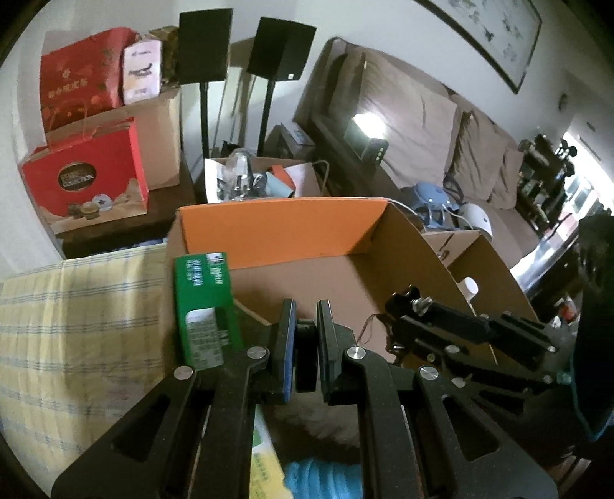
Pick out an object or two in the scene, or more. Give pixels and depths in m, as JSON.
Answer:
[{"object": "cardboard box", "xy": [418, 246], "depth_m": 0.249}, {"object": "green carton", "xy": [203, 303], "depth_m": 0.152}]

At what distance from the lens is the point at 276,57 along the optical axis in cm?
54.3

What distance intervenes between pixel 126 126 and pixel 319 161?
0.58m

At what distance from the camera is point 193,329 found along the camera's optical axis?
14.0 centimetres

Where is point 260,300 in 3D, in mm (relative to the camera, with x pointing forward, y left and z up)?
(251, 48, -57)

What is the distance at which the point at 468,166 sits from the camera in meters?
1.00

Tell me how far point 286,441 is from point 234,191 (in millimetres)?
522

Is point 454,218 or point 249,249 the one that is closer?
point 249,249

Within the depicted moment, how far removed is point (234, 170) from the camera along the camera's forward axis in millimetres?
581

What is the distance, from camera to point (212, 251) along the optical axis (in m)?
0.23

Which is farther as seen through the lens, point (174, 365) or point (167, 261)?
point (167, 261)

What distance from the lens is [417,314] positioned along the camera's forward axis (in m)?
0.15

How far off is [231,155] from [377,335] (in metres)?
0.58

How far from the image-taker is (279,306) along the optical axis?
0.25 meters

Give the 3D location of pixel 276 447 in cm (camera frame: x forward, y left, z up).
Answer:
(15.0, 2.5, -17.1)

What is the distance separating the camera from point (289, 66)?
1.929ft

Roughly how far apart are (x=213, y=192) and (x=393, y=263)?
44.5 centimetres

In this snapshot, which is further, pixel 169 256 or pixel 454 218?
pixel 454 218
